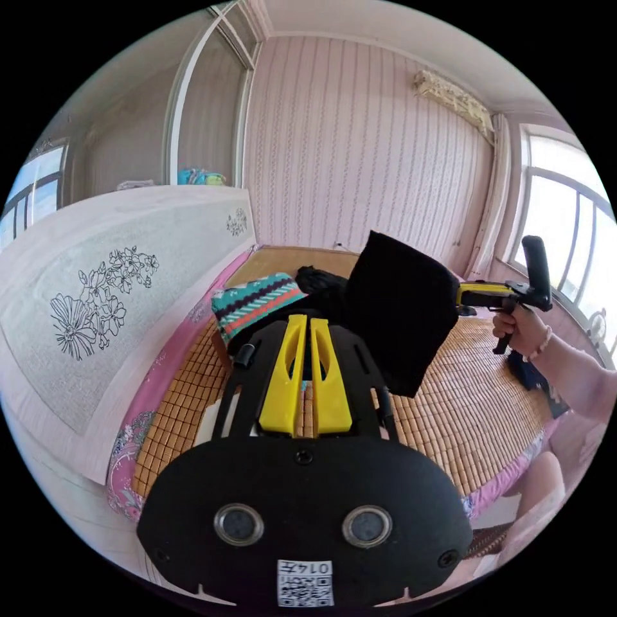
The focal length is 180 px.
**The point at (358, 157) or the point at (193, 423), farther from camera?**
In this photo, of the point at (358, 157) and the point at (193, 423), the more distant one is the point at (358, 157).

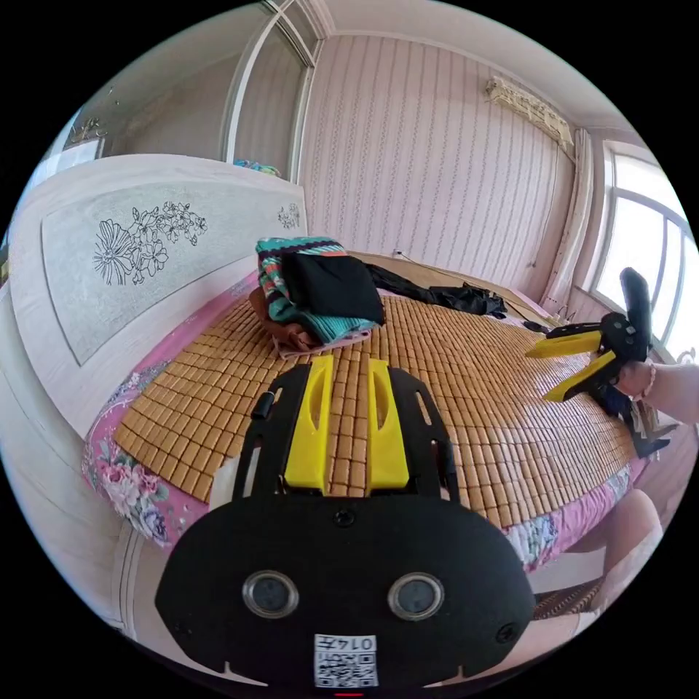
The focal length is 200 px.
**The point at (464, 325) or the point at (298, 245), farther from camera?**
In this photo, of the point at (464, 325) and the point at (298, 245), the more distant one is the point at (464, 325).

